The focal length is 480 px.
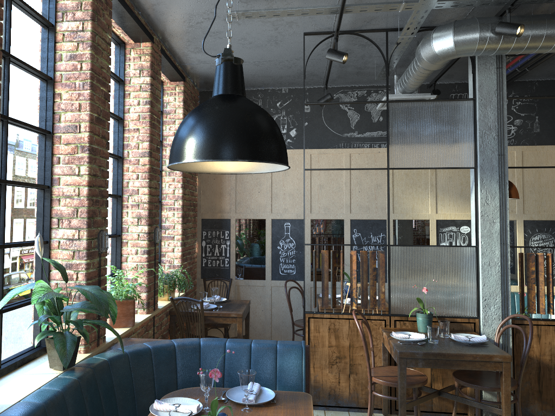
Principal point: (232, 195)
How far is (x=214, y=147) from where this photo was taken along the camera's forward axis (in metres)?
1.81

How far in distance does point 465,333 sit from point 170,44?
144 inches

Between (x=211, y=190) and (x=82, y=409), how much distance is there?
394 cm

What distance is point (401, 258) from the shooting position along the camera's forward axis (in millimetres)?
4116

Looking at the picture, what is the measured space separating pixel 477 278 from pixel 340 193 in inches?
85.4

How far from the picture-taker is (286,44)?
459 cm

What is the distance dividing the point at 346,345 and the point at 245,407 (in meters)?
1.90

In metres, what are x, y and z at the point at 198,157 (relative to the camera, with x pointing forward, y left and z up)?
(1.83, 0.13, 0.15)

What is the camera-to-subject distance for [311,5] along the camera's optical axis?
3.75 metres

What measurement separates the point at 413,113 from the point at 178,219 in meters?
2.67

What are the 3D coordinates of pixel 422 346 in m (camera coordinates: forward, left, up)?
(3.47, -1.38, -1.09)

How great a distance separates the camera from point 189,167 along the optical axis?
7.31ft

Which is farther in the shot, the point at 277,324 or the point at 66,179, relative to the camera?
the point at 277,324

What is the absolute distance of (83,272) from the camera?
2946mm

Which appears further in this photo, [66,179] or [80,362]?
[66,179]

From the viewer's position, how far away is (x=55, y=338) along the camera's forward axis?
2.46 m

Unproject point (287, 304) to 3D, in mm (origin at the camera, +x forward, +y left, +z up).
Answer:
(5937, -692, -1356)

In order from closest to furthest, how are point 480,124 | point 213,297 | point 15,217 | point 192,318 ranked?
1. point 15,217
2. point 480,124
3. point 192,318
4. point 213,297

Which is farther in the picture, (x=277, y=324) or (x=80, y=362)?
(x=277, y=324)

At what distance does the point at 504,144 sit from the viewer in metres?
3.98

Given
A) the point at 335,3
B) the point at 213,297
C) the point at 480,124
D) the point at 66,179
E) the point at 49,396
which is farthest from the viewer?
the point at 213,297

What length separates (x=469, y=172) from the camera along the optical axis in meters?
5.72

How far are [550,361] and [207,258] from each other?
3694mm
